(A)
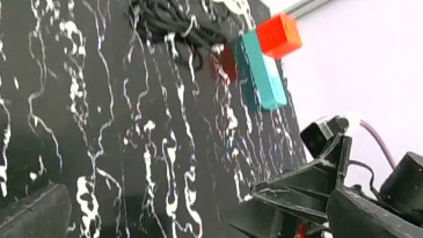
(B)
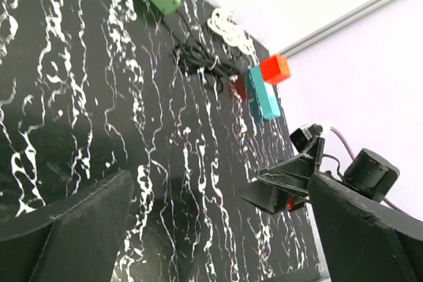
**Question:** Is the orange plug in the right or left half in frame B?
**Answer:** Right

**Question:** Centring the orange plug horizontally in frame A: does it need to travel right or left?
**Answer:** Left

